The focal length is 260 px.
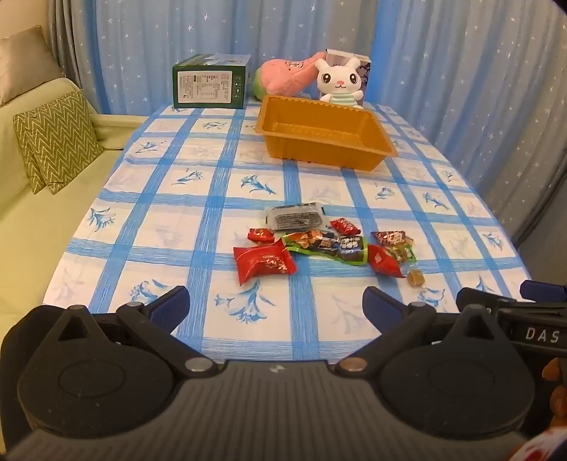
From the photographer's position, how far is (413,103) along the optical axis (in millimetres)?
858

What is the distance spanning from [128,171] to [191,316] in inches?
12.68

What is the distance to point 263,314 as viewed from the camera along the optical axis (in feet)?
0.907

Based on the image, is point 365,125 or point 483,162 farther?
point 483,162

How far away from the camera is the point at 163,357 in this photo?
0.060 m

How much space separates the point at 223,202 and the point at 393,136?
20.78 inches

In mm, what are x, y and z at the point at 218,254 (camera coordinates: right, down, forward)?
(-74, 39, 328)

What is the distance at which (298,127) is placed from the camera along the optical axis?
2.014ft

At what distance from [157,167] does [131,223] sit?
149mm

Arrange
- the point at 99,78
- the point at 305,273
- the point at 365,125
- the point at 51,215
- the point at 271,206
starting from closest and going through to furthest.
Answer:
the point at 305,273 < the point at 271,206 < the point at 365,125 < the point at 51,215 < the point at 99,78

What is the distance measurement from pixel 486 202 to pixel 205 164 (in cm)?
139.0

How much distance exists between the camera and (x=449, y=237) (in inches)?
15.51

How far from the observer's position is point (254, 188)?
0.433 metres

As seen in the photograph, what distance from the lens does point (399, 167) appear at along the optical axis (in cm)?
54.4

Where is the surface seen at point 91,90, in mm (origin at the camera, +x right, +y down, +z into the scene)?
(-1012, -734, 1046)

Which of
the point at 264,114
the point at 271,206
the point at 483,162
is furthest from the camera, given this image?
the point at 483,162

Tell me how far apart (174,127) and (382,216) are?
50.1 centimetres

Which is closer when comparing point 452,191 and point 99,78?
point 452,191

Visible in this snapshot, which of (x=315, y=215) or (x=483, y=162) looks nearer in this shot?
(x=315, y=215)

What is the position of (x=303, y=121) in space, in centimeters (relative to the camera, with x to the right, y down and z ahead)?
(6.7, -25.2, 61.1)

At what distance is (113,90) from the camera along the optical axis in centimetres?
107.1

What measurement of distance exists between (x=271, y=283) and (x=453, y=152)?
3.532ft

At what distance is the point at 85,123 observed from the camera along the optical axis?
0.948 m
